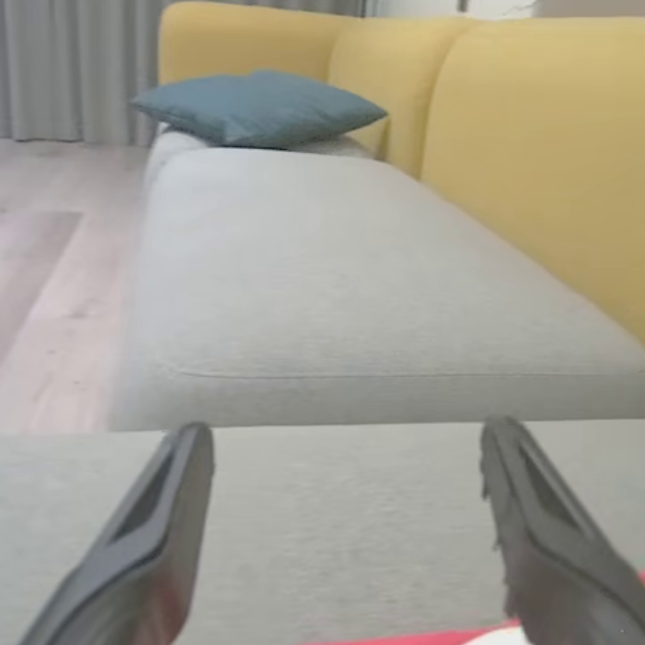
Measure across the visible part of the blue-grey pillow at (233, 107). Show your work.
Actual size ≈ 64.3 cm
Edges: (135, 101), (385, 118)
Size in the image = √((385 − 135)² + (118 − 101)²) = 251 px
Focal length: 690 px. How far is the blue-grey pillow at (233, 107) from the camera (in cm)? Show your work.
Distance from the camera = focal length × actual size / size in the image = 690 × 64.3 / 251 = 176.8 cm
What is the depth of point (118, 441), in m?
0.439
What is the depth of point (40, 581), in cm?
31.2
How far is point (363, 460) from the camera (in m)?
0.431
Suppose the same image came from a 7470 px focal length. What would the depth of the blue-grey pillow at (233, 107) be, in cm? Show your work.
Distance from the camera = focal length × actual size / size in the image = 7470 × 64.3 / 251 = 1913.6 cm
